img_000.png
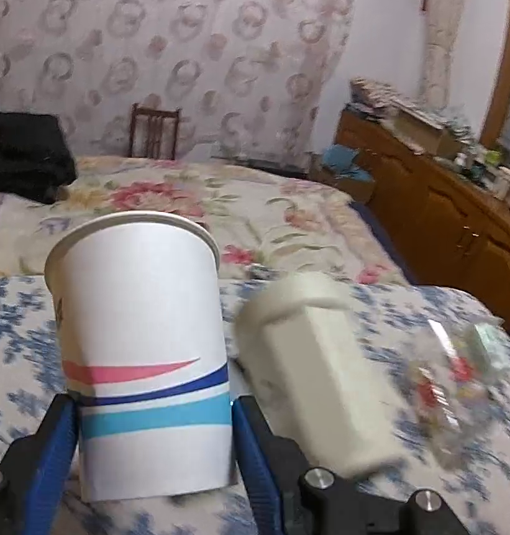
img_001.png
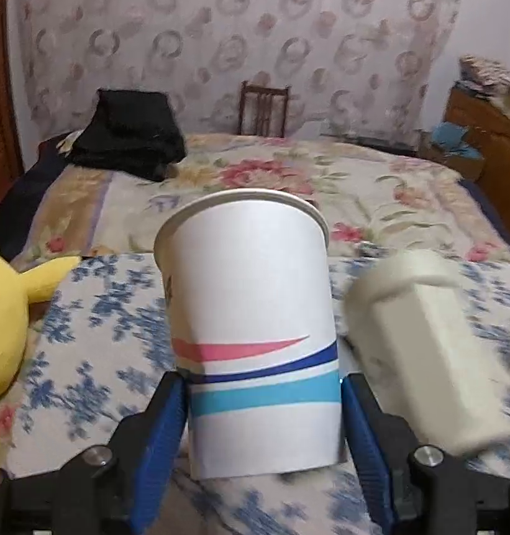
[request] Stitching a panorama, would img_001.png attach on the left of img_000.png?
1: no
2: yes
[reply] 2: yes
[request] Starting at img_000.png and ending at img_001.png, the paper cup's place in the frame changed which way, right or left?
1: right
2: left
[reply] 1: right
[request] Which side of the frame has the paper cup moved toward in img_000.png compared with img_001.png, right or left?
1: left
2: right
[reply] 1: left
